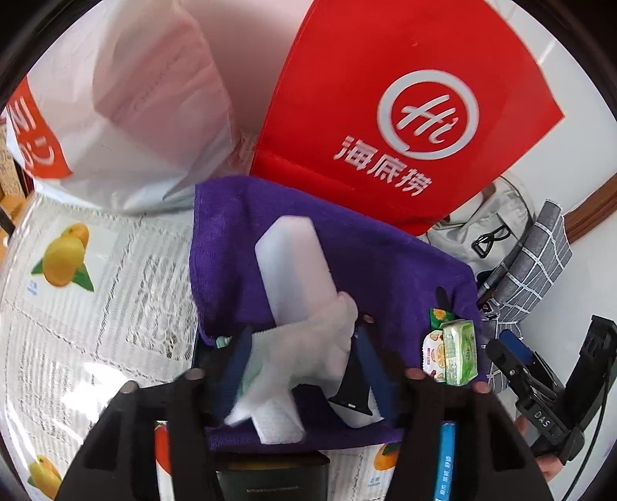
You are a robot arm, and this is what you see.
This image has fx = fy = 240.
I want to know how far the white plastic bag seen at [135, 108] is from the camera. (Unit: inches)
About 3 inches from the camera.
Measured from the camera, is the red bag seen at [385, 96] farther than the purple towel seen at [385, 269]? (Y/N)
N
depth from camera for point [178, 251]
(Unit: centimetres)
The camera is 18 centimetres from point [178, 251].
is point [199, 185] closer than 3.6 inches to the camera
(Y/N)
N
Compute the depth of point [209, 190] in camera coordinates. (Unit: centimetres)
Maybe 17 centimetres.
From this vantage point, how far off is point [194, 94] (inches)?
Roughly 4 inches.
